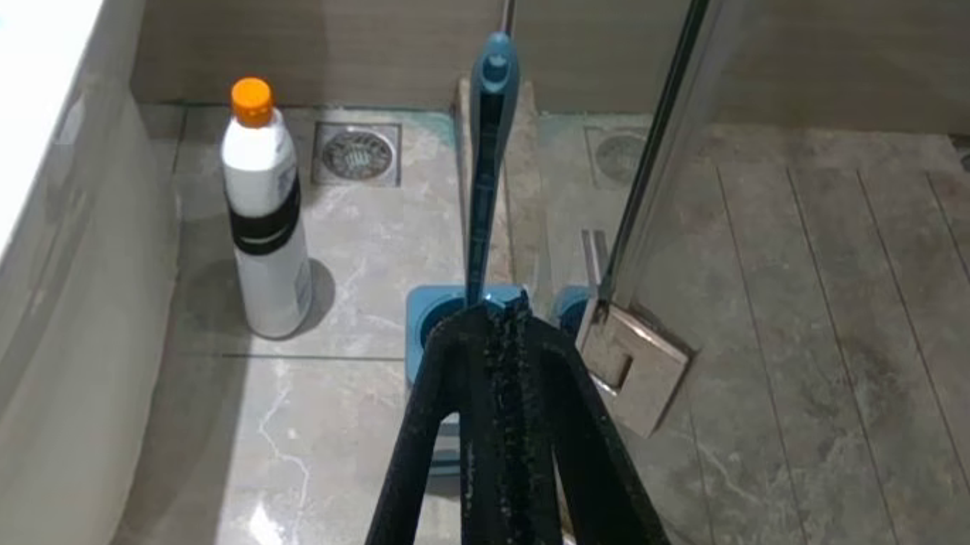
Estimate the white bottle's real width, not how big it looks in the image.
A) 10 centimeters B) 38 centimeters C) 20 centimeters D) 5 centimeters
D
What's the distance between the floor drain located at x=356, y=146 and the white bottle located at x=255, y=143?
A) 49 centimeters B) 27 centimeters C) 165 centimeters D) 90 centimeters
B
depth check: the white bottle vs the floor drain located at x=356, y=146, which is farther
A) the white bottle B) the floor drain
B
